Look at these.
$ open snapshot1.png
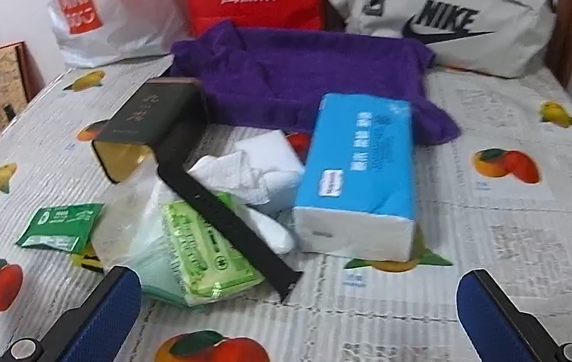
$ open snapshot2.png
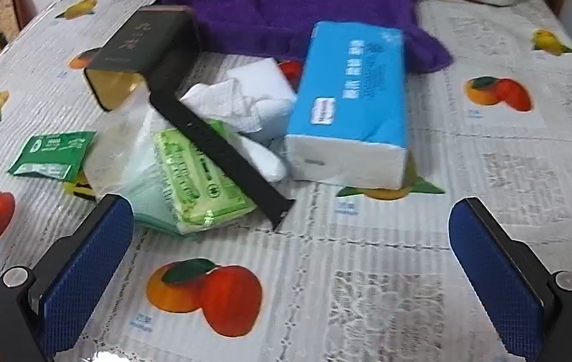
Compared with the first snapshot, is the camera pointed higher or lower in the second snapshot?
Lower
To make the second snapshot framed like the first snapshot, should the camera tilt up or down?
Up
